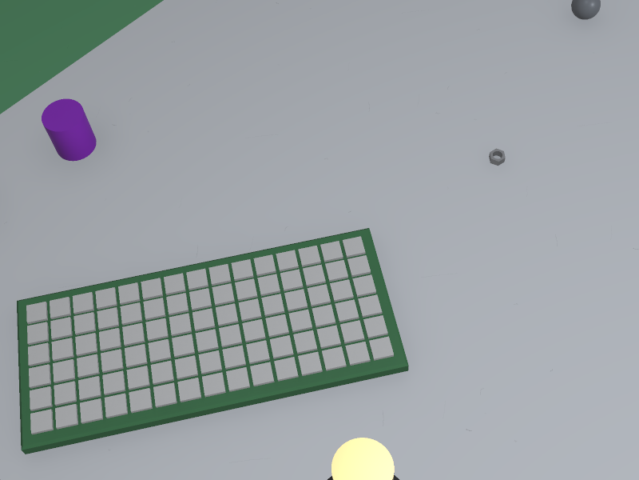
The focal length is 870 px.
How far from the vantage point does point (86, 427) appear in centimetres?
66.2

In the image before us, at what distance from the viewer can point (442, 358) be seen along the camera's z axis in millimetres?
692

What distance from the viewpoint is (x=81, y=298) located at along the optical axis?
0.717m

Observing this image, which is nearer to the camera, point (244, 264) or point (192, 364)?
point (192, 364)

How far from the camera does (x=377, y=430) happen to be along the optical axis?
664 millimetres

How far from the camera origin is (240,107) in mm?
837

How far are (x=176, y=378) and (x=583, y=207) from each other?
0.375m

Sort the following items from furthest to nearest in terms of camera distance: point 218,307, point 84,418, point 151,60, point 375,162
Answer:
point 151,60, point 375,162, point 218,307, point 84,418

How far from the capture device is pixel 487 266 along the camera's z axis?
0.733 meters

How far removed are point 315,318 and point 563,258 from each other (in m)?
0.217

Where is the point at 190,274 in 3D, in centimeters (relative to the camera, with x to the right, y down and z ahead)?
(-10.7, 2.9, 72.4)

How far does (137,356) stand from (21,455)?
4.49 inches

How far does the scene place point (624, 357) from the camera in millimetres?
685

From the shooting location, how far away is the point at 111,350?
0.695 metres

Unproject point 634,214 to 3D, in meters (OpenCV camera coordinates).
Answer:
(0.272, -0.022, 0.753)

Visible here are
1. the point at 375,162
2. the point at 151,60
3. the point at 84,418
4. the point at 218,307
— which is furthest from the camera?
the point at 151,60

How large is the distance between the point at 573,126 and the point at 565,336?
214mm

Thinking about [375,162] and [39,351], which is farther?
[375,162]

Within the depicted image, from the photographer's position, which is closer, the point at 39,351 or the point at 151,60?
the point at 39,351

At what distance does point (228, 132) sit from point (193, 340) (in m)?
0.221

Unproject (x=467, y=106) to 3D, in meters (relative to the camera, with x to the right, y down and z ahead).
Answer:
(0.140, -0.126, 0.824)

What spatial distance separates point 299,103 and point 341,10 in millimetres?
129

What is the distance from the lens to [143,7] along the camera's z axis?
6.238 ft
